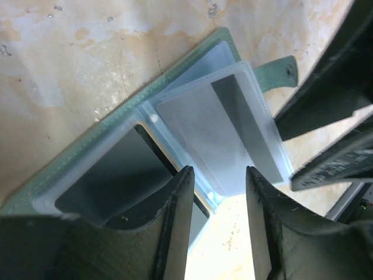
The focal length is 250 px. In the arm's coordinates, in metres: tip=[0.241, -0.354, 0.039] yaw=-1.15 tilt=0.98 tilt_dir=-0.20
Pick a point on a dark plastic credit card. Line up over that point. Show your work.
Dark plastic credit card: pixel (120, 169)
Going straight down, the gripper lands at: (202, 167)
Offset right in the picture ≈ -0.053 m
Offset up in the picture ≈ 0.007 m
Picture right, in the arm's axes = (cos(yaw), sin(yaw)) = (cos(-1.15), sin(-1.15)) = (0.408, -0.913)
Picture up, in the arm's axes = (-sin(yaw), cos(yaw)) = (0.913, 0.408)
Move = offset right * picture right + offset up * picture up = -0.053 * (0.408, -0.913) + 0.007 * (0.913, 0.408) = (-0.015, 0.051) m
Goal = tip + move = (0.241, -0.354) + (-0.015, 0.051) = (0.226, -0.303) m
Length of the move = sqrt((-0.015)^2 + 0.051^2) = 0.053 m
Lined up to begin with (within 0.02 m)? 0.053 >= 0.02, so no
